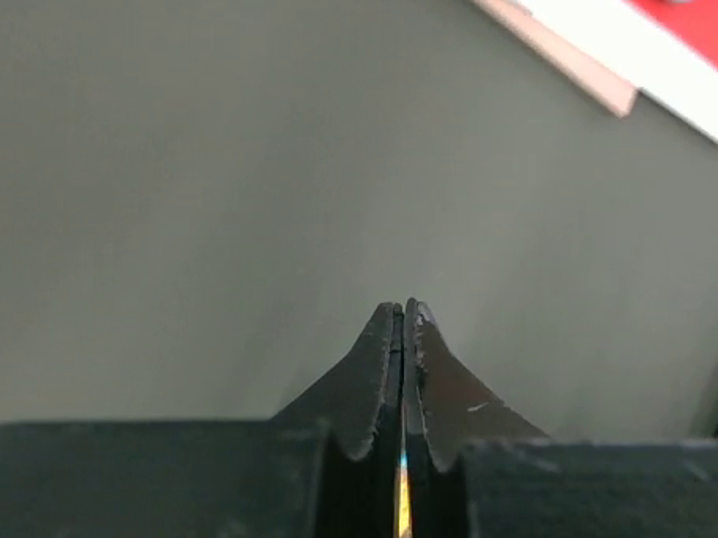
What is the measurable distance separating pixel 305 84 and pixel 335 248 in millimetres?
99

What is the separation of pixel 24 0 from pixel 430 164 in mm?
240

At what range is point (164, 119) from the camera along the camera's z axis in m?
0.342

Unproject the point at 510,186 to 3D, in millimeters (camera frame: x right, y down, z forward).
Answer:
(96, -52, 383)

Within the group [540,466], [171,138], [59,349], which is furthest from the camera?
[171,138]

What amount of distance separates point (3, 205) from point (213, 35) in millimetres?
144

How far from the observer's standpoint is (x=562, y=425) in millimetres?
373

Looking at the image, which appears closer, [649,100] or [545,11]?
[545,11]

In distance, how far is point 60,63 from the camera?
13.14 inches

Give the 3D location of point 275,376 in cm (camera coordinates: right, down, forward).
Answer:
(-4.5, 5.8, 34.0)

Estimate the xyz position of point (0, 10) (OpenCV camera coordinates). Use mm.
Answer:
(-190, -138, 330)

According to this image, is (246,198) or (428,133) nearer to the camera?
(246,198)

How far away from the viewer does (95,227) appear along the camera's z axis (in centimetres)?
32.9

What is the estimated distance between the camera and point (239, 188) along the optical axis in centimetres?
34.7

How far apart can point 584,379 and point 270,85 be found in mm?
261

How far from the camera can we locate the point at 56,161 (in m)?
0.328

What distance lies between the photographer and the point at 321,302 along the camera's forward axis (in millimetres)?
350

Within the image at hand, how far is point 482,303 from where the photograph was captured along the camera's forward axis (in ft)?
1.215

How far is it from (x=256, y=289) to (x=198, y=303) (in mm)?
31

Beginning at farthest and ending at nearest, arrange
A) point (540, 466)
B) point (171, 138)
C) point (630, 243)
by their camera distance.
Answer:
point (630, 243) > point (171, 138) > point (540, 466)

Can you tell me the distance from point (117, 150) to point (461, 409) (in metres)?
0.301

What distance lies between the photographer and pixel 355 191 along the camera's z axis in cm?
36.1

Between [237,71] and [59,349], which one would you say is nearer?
[59,349]
